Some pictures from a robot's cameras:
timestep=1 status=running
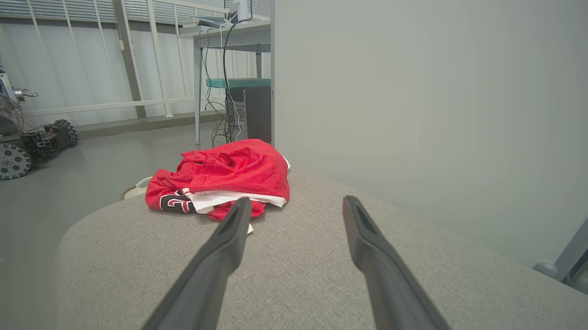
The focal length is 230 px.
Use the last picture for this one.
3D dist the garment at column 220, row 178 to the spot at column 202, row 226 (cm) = 8
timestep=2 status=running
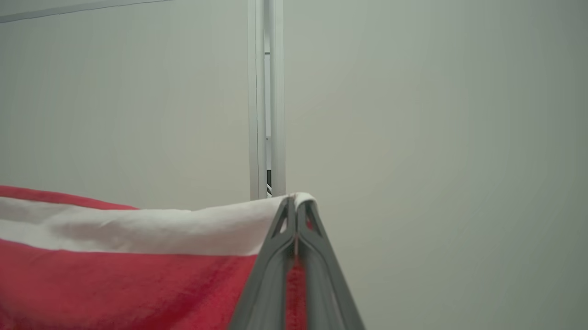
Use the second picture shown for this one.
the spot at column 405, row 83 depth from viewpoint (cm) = 46
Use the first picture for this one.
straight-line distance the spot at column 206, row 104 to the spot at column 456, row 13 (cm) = 270
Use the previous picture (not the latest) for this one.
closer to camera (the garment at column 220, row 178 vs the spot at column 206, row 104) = garment at column 220, row 178
